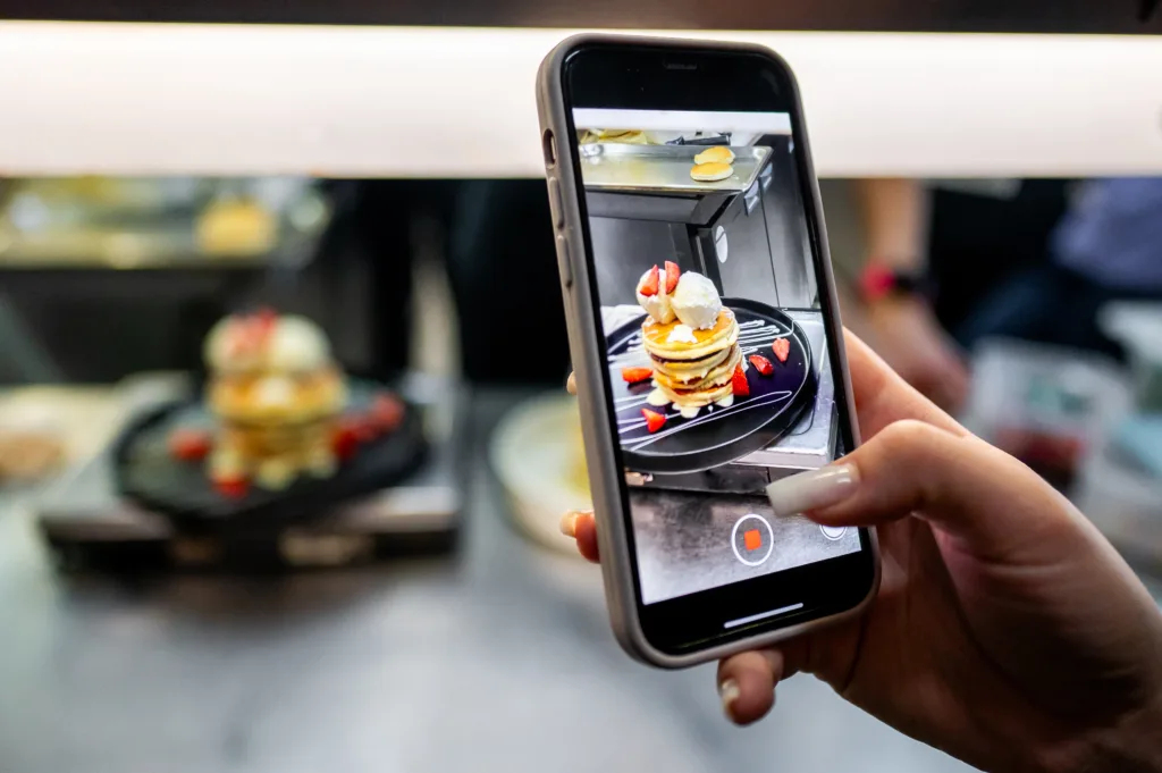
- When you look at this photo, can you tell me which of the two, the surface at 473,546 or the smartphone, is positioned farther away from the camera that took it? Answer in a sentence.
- Of the two, the surface at 473,546 and the smartphone, the farther is the surface at 473,546.
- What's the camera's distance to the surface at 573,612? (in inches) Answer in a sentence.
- The surface at 573,612 appears at a camera distance of 13.1 in.
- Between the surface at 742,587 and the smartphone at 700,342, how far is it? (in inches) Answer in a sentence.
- The smartphone at 700,342 and the surface at 742,587 are 2.3 in apart.
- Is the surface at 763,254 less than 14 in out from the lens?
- Yep
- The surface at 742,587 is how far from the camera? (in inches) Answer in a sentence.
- The depth of the surface at 742,587 is 9.3 in.
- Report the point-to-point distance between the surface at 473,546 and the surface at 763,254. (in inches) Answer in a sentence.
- The surface at 473,546 and the surface at 763,254 sit about 6.4 in from each other.
